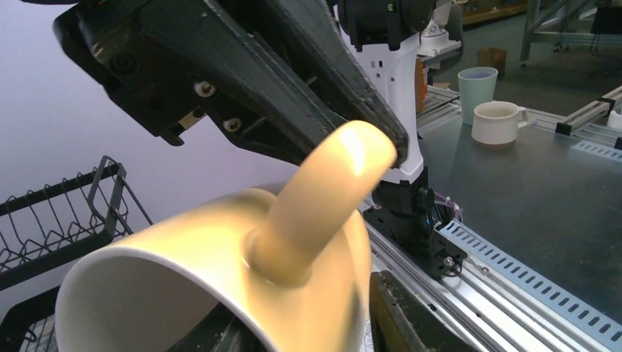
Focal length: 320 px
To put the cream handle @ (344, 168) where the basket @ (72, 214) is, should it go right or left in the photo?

left

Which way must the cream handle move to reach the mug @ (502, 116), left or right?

right

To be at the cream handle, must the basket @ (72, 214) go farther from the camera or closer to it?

closer

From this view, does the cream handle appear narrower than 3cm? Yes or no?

Yes.

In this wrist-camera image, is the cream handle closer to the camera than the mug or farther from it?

closer

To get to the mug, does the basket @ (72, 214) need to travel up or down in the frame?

up

